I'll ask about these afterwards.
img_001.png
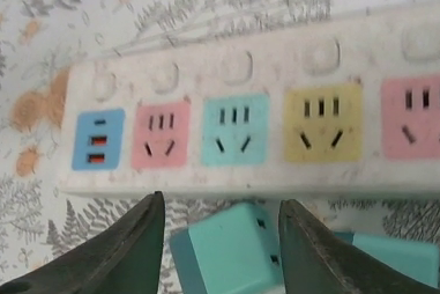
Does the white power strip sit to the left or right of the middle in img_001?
right
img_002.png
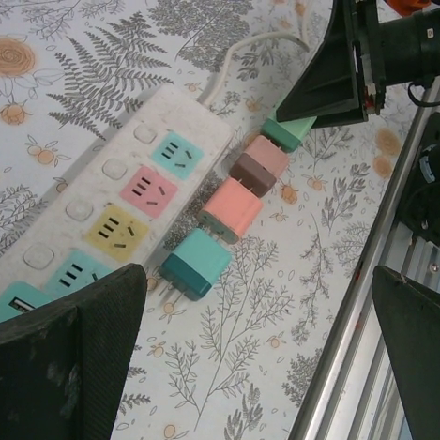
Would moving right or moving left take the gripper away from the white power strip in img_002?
right
